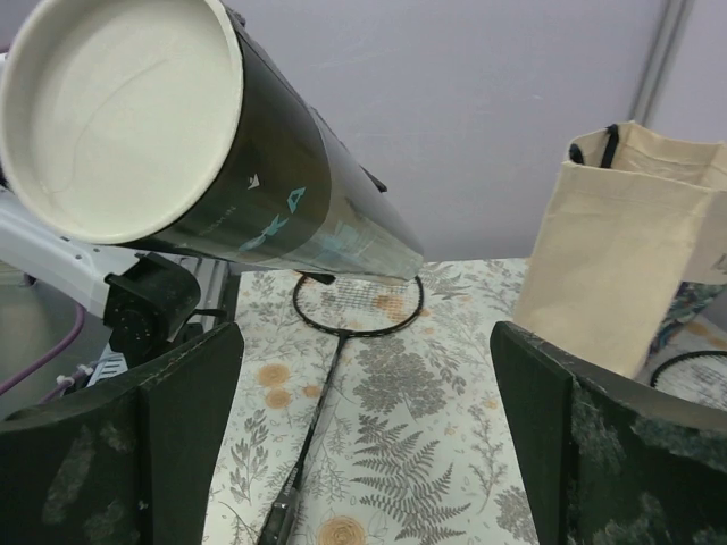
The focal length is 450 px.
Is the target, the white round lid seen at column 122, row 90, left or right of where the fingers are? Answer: Relative to my fingers, the white round lid seen at column 122, row 90 is on my left.
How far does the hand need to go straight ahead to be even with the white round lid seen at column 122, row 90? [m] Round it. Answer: The fingertips would draw level with the white round lid seen at column 122, row 90 after a forward move of 0.02m.
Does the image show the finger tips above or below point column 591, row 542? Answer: The finger tips appear above point column 591, row 542 in the image.
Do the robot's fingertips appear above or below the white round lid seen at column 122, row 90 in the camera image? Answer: The robot's fingertips appear below the white round lid seen at column 122, row 90 in the camera image.
